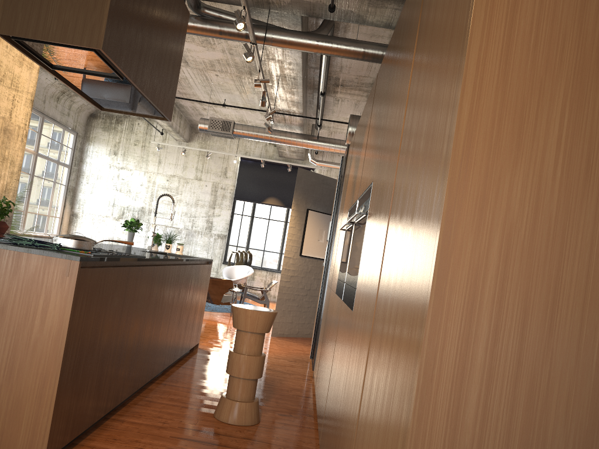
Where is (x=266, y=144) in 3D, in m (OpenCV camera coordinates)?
(-1.09, -2.62, 17.05)

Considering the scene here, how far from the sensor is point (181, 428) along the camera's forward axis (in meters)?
3.99

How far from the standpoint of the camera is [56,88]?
14.7 meters

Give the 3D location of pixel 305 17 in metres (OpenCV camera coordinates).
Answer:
(0.09, -3.02, 7.66)

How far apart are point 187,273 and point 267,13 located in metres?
3.71

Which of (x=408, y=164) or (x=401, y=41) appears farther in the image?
(x=401, y=41)

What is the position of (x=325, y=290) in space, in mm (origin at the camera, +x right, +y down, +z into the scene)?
(338, 849, 6632)

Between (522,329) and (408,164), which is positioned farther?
(408,164)

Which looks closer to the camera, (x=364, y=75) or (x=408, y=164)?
(x=408, y=164)

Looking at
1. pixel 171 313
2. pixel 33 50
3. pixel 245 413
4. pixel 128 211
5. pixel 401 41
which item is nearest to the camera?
pixel 401 41

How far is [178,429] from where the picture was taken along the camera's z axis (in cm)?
396

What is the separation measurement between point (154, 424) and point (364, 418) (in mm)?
2528

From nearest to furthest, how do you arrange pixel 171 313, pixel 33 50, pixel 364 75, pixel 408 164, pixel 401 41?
pixel 408 164 < pixel 401 41 < pixel 33 50 < pixel 171 313 < pixel 364 75

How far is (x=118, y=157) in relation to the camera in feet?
56.0

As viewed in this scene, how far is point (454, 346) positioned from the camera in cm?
132

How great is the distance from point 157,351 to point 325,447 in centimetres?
230

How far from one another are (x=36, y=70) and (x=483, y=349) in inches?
301

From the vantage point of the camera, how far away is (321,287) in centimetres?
743

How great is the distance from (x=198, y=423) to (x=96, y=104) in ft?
9.54

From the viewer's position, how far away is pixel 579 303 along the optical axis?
1323 millimetres

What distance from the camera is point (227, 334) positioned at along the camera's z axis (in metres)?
8.79

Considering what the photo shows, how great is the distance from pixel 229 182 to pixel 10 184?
10.1 m

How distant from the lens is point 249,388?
14.4 feet
